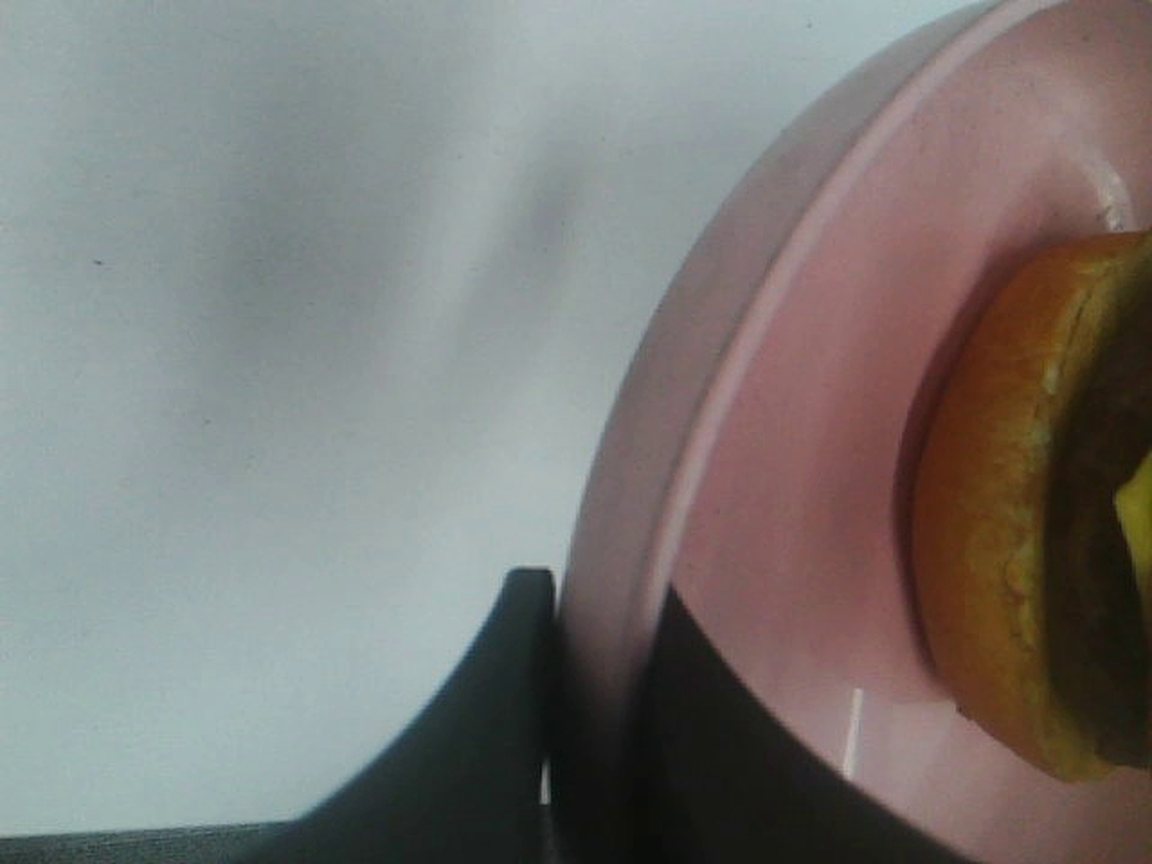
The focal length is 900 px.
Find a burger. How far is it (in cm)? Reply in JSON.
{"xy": [1034, 522], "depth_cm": 13.9}
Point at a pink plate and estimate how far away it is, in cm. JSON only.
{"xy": [792, 452], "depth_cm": 13.9}
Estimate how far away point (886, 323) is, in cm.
14.5
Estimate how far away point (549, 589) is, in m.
0.108
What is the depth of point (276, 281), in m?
0.211
